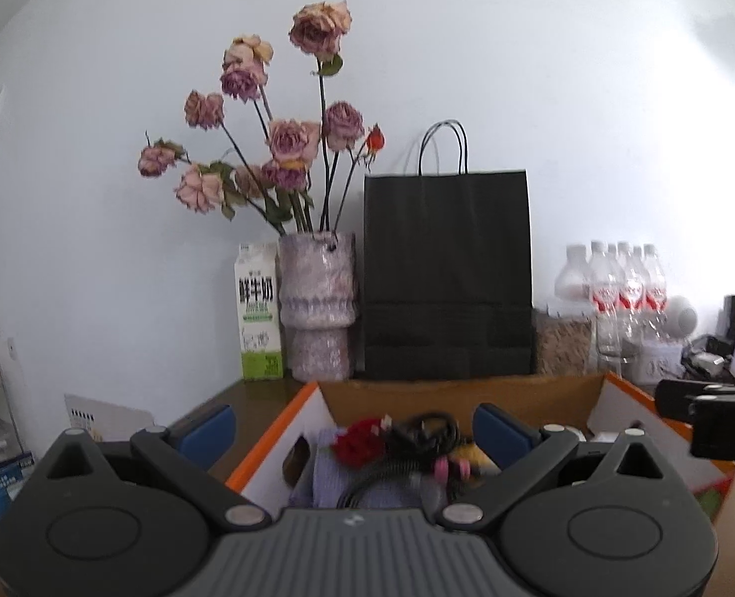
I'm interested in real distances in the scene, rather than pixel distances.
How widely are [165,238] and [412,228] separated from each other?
55.6 cm

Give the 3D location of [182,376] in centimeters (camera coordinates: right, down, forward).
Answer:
(-42.9, 17.8, 77.5)

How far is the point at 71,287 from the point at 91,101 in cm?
54.8

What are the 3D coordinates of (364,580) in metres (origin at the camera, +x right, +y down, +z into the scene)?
(0.000, 0.040, 0.042)

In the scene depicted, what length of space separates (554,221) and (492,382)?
39.5 cm

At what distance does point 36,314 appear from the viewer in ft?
2.856

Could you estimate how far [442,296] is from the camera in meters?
0.552

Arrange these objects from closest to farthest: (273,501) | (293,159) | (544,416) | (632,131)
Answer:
1. (273,501)
2. (544,416)
3. (293,159)
4. (632,131)

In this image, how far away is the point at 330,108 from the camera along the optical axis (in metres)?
0.479

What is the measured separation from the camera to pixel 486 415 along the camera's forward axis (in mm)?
125

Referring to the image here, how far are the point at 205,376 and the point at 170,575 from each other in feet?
2.654

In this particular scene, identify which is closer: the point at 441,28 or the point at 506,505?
the point at 506,505

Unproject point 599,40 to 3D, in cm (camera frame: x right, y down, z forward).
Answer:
(49.8, -55.8, 53.3)

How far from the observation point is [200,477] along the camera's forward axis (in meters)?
0.068

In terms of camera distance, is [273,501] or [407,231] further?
[407,231]

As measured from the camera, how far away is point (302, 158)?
481mm

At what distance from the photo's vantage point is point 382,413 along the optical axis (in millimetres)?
385

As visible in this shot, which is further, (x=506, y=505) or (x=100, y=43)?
(x=100, y=43)

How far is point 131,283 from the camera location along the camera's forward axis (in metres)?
0.776

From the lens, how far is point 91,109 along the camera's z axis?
73.6cm

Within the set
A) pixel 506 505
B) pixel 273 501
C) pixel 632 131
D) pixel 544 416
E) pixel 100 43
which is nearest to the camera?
pixel 506 505

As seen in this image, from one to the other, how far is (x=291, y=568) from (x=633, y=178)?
79.9 centimetres

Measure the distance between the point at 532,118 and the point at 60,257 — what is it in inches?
49.18
